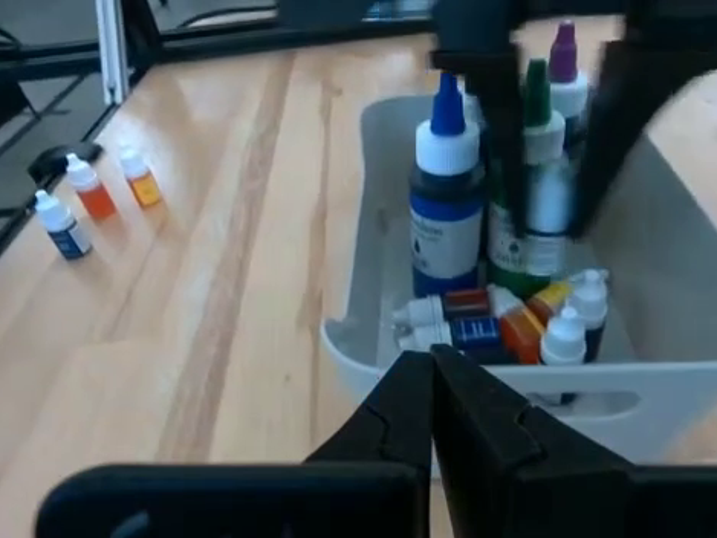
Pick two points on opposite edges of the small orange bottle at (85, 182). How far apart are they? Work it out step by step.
Real size ≈ 4.8 cm
Endpoints: (69, 155), (106, 216)
Size in pixels = √((106 − 69)² + (216 − 155)²) = 71 px
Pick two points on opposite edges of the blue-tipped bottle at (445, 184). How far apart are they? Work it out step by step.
Real size ≈ 3.2 cm
Endpoints: (410, 184), (483, 184)
Size in pixels = 483 − 410 = 73 px
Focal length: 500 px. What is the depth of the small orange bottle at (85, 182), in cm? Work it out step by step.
Distance from the camera = focal length × real size / size in pixels = 500 × 4.8 / 71 = 33.8 cm
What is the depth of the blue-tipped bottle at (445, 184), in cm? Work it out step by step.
Distance from the camera = focal length × real size / size in pixels = 500 × 3.2 / 73 = 21.9 cm
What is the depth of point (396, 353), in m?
0.247
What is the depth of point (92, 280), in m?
0.317
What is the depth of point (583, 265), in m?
0.280
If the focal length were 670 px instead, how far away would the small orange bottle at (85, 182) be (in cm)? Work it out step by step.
Distance from the camera = focal length × real size / size in pixels = 670 × 4.8 / 71 = 45.3 cm
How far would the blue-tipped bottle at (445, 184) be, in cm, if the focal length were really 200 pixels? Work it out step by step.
Distance from the camera = focal length × real size / size in pixels = 200 × 3.2 / 73 = 8.8 cm
